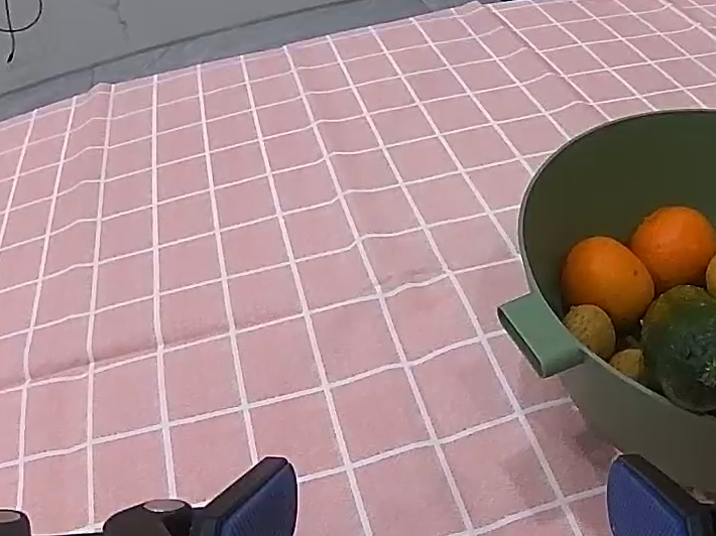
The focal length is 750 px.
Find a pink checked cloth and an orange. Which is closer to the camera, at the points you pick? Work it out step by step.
Pink checked cloth: pixel (97, 303), depth: about 38.3 cm
Orange: pixel (601, 276), depth: about 31.7 cm
Comparison: 31.7 < 38.3
Closer: orange
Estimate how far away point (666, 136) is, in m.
0.348
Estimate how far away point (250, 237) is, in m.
0.418
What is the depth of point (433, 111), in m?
0.509
